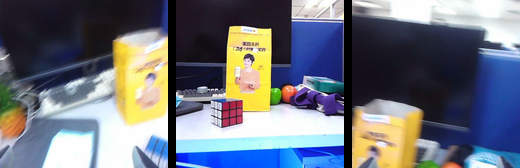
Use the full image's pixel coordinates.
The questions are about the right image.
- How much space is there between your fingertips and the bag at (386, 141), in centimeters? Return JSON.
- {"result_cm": 43.1}
